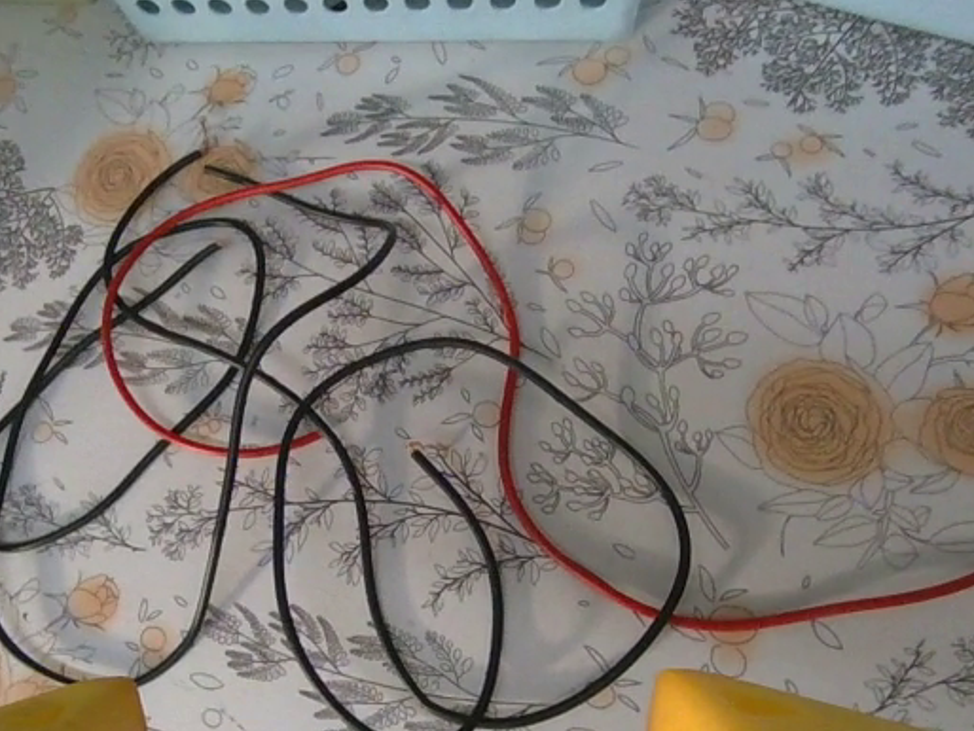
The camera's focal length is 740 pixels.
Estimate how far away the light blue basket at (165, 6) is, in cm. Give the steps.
Real size ≈ 18.8 cm
Opposite edges: (122, 9), (637, 9)
Apparent size = 637 - 122 = 515 px
Depth = focal length × real size / apparent size = 740 × 18.8 / 515 = 27.0 cm
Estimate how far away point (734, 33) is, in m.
0.25
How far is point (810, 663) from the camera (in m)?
0.20
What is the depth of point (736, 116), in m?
0.24
